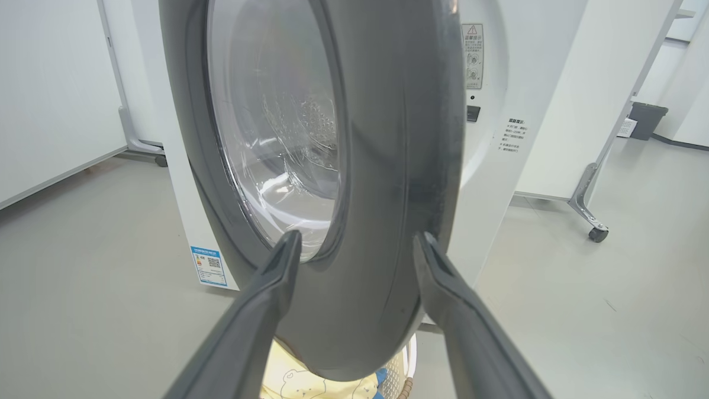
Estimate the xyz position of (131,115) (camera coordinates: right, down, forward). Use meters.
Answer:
(-0.919, -0.345, 1.177)

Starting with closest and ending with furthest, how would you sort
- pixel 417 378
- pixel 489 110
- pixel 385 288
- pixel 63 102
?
pixel 385 288, pixel 489 110, pixel 417 378, pixel 63 102

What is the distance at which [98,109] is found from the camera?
1.039m

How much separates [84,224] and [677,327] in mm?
1660

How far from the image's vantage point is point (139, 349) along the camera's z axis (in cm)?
54.4

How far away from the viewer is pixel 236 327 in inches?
2.77

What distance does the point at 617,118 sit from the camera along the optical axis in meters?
0.966

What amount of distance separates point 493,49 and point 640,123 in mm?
3354

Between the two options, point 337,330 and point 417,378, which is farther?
point 417,378

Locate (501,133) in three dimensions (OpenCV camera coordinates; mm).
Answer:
(204, -92, 404)

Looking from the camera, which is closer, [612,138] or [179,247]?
[179,247]

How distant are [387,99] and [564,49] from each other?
1.180 ft

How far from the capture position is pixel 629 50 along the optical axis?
861 millimetres

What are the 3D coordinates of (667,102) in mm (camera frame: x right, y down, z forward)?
(2760, -854, 2424)

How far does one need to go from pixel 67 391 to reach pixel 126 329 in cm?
12.8

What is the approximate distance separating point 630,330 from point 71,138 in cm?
174.1

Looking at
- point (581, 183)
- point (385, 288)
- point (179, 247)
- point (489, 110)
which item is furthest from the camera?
point (581, 183)

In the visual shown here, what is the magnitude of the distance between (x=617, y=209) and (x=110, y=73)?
214.9cm

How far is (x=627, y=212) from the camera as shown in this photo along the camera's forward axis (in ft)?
4.037

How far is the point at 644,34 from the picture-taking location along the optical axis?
0.832 metres

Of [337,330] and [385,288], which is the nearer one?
[385,288]

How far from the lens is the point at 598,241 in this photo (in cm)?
100.8

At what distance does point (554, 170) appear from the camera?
1079mm
